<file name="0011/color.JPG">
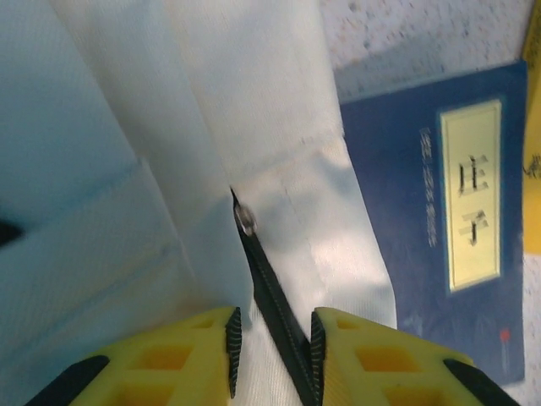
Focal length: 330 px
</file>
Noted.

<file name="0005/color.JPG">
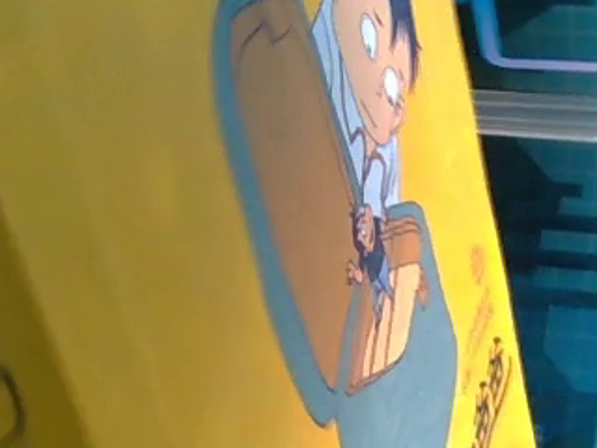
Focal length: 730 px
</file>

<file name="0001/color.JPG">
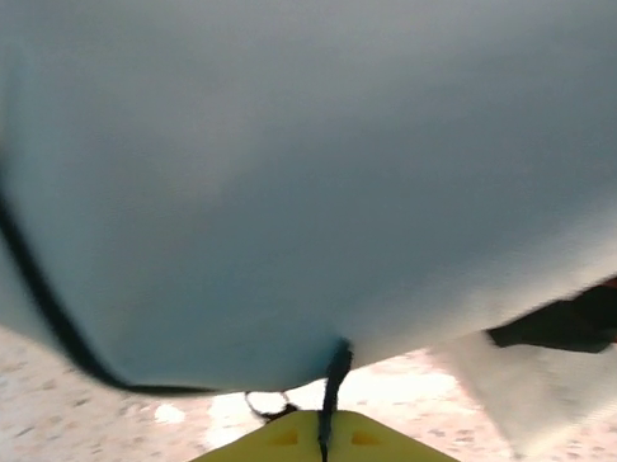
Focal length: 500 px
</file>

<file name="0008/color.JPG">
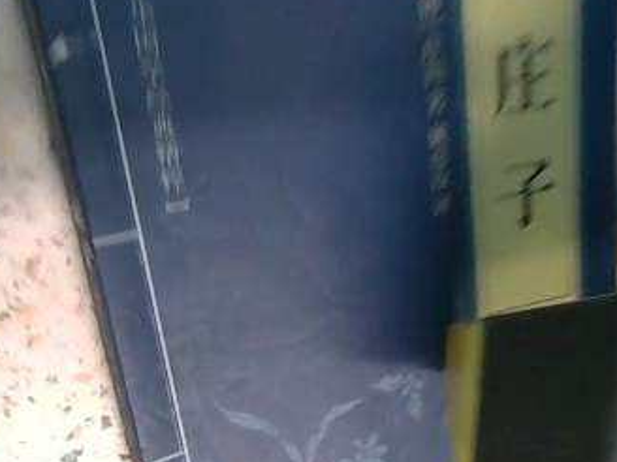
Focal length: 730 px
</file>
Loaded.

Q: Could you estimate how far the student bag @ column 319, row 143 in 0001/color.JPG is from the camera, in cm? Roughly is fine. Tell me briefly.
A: Around 16cm.
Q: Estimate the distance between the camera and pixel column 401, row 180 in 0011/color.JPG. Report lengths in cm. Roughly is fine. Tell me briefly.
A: Roughly 15cm.
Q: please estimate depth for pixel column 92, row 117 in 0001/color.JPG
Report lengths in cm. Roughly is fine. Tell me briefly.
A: 16cm.
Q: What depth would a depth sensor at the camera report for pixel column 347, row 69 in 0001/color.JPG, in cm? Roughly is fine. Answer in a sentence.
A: The depth is 16cm.
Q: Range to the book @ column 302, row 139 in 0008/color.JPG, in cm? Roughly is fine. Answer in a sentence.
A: That's 17cm.
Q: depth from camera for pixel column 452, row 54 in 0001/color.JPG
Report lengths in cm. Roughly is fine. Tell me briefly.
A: Estimated at 16cm.
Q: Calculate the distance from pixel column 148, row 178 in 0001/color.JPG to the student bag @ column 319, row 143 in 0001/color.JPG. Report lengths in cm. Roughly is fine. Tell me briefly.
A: roughly 6cm
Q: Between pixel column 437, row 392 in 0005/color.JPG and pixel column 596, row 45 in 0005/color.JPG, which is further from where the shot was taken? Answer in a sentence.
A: Pixel column 596, row 45 in 0005/color.JPG is the farther one.
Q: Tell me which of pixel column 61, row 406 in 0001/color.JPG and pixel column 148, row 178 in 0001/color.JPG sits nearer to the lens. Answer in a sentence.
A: That's pixel column 148, row 178 in 0001/color.JPG.
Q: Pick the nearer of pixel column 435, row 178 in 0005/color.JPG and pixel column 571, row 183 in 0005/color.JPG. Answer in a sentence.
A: Pixel column 435, row 178 in 0005/color.JPG is nearer.
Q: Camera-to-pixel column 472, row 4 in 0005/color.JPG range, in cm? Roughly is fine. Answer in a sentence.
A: Its depth is about 69cm.
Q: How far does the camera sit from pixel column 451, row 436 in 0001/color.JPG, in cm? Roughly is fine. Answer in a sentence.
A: That's 20cm.
